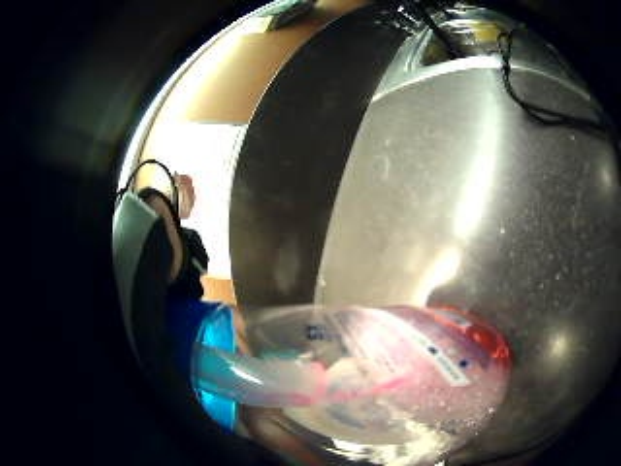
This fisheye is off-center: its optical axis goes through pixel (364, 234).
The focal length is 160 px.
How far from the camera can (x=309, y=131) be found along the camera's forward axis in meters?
0.226

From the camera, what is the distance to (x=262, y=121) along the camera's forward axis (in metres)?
0.179

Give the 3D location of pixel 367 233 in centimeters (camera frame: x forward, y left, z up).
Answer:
(23.0, -0.5, 0.1)

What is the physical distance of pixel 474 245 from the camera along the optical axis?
0.114 metres

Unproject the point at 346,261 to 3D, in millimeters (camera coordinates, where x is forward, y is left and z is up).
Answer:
(273, 31, -45)

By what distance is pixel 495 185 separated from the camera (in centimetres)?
9.9

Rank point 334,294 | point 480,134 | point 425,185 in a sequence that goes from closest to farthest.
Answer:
1. point 480,134
2. point 425,185
3. point 334,294

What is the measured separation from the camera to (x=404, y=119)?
0.187m

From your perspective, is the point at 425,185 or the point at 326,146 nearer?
the point at 425,185

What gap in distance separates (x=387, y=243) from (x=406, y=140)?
140 millimetres

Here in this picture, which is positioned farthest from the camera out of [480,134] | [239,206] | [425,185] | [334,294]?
[334,294]

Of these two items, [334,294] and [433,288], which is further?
[334,294]

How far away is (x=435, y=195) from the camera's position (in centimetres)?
14.9

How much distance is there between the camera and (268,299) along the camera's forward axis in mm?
318

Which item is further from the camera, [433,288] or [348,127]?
[348,127]

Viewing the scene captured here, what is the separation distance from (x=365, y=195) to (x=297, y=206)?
0.425 ft

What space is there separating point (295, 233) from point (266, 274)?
4.54 inches

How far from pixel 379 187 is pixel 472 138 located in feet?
0.450

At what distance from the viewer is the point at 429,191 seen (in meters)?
0.155

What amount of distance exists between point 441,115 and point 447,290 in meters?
0.194

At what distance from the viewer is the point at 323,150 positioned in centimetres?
25.3

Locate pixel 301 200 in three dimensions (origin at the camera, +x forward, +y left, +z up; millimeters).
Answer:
(274, 114, 62)

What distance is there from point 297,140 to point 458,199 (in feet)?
0.836
